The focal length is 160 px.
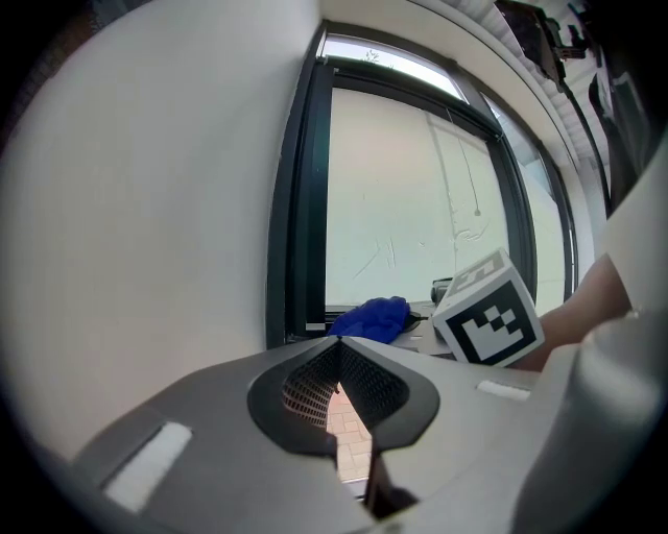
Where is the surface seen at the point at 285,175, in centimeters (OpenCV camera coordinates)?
(-9.2, -16.1, 25.9)

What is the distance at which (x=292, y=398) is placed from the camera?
60mm

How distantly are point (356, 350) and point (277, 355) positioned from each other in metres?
0.047

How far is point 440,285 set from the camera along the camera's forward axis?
0.488ft

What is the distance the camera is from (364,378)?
7.9 centimetres

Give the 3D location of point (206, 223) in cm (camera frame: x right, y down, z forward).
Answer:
(-11.6, -3.6, 11.5)

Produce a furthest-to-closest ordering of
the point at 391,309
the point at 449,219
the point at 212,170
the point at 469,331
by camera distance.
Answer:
the point at 449,219, the point at 391,309, the point at 212,170, the point at 469,331

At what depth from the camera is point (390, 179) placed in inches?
15.46

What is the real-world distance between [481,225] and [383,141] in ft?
1.492

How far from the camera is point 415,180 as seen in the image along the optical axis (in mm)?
406

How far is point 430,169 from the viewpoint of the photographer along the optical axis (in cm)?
41.8

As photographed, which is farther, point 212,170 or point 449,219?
point 449,219

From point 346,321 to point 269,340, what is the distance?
15.6cm

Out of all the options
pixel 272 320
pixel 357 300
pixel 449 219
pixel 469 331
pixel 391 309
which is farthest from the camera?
pixel 449 219

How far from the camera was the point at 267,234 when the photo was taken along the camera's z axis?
25.2cm

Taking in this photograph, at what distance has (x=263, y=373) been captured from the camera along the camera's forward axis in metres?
0.060

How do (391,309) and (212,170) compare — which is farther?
(391,309)

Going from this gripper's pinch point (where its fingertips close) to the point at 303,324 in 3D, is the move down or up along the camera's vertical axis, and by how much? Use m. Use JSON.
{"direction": "down", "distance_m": 0.054}

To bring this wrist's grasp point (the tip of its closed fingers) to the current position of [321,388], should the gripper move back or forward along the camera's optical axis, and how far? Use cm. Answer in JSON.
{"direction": "back", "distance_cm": 2.5}

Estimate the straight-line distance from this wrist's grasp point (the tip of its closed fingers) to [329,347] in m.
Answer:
0.020

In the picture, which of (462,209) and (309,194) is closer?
(309,194)

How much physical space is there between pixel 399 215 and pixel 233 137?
15.16 inches

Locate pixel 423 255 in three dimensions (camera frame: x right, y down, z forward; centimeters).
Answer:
(23.7, -2.4, 39.7)

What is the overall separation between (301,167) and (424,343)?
344mm

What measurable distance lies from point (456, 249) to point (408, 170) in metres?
0.283

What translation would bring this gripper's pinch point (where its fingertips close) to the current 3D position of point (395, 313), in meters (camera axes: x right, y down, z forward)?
(0.056, 0.000, 0.050)

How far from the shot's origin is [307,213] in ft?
0.886
